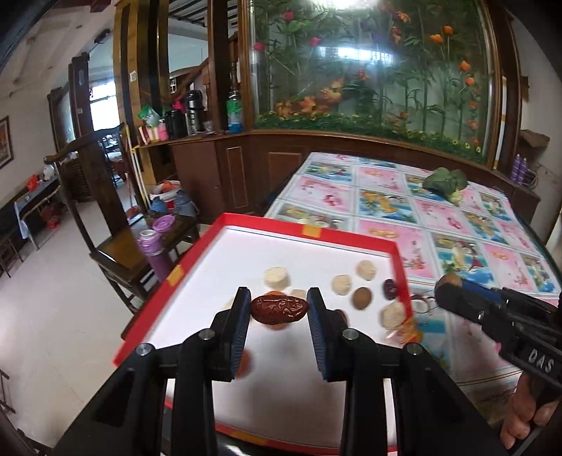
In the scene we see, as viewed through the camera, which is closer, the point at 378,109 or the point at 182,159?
the point at 378,109

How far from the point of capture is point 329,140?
120.0 cm

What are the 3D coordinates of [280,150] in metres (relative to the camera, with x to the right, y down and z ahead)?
(0.011, -0.568, 1.341)

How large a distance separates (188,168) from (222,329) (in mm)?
1609

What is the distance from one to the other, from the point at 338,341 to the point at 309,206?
0.34 m

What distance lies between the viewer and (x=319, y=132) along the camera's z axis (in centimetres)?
119.2

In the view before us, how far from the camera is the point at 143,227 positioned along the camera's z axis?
835mm

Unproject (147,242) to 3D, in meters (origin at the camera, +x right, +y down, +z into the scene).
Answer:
(-0.308, 0.013, 0.444)

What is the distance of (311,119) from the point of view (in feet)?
3.98

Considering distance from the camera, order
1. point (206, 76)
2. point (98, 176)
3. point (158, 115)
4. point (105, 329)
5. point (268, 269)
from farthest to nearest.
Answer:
point (158, 115) > point (206, 76) > point (105, 329) > point (98, 176) > point (268, 269)

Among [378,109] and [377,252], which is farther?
[378,109]

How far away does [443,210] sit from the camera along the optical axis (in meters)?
0.39

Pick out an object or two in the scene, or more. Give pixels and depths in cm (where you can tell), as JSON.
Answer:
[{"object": "wrinkled dark red dried date", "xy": [279, 309], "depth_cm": 10.3}, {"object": "white floor", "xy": [76, 280]}]

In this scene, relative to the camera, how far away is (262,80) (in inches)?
45.38

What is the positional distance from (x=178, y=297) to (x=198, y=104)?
1704 millimetres

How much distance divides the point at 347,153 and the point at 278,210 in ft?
3.44

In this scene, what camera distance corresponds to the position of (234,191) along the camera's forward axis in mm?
1533

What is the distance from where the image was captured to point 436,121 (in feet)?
3.18
